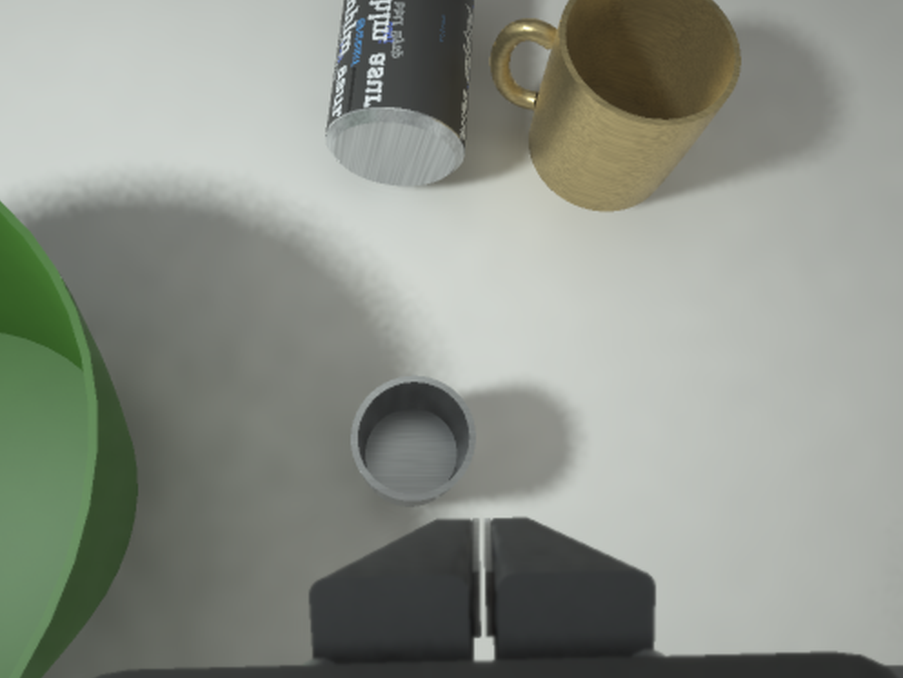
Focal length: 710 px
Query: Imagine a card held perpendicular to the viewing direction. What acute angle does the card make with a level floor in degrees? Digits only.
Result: 16
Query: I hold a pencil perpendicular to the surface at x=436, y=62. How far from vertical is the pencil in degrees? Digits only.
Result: 30
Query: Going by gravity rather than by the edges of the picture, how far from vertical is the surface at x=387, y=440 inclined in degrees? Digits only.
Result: 90
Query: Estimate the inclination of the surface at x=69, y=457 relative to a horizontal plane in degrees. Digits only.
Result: 0
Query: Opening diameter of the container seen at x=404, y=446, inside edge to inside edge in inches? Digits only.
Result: 1.7
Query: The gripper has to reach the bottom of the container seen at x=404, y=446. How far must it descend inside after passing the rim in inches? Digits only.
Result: 2.1
